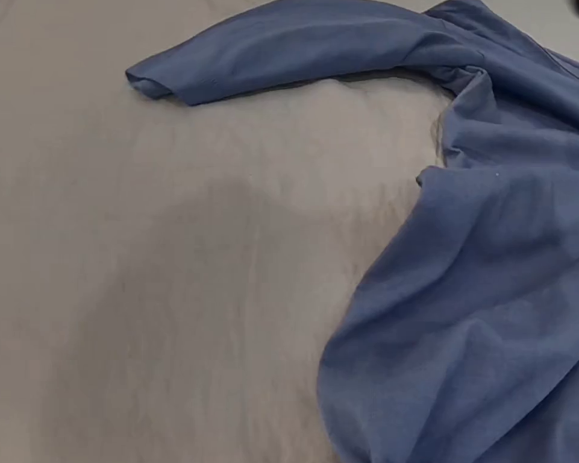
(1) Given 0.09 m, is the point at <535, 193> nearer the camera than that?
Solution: No.
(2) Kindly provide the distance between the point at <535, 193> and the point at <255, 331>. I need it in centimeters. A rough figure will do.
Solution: 14 cm.
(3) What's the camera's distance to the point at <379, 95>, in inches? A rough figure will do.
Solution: 7 in.
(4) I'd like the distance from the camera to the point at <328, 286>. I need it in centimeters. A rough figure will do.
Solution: 13 cm.
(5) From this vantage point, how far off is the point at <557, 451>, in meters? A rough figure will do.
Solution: 0.08 m.
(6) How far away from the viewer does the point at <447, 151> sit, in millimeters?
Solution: 160 mm.
